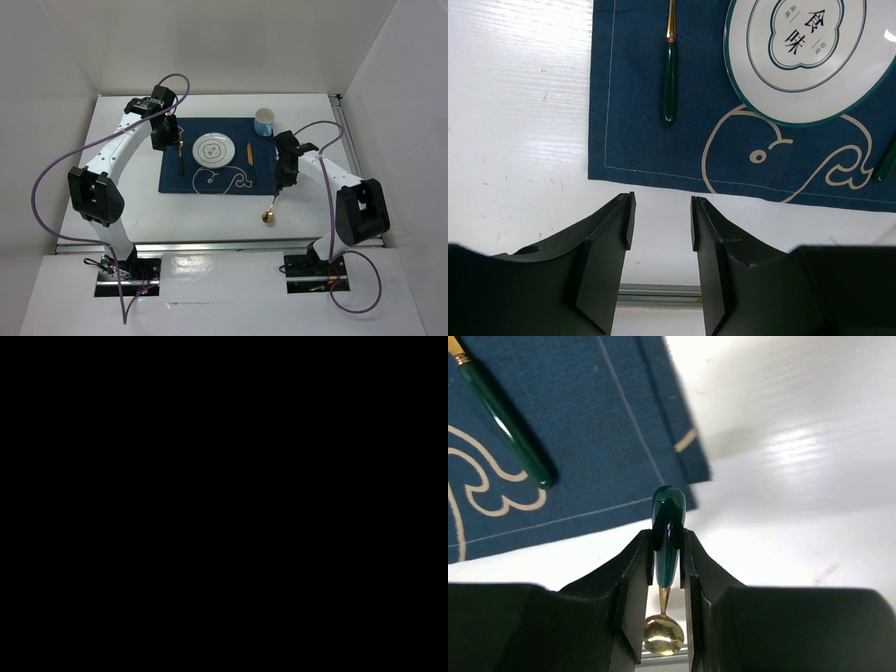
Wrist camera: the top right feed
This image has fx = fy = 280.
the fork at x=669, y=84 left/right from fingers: 0.003m right
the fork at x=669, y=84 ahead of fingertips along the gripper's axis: 0.161m
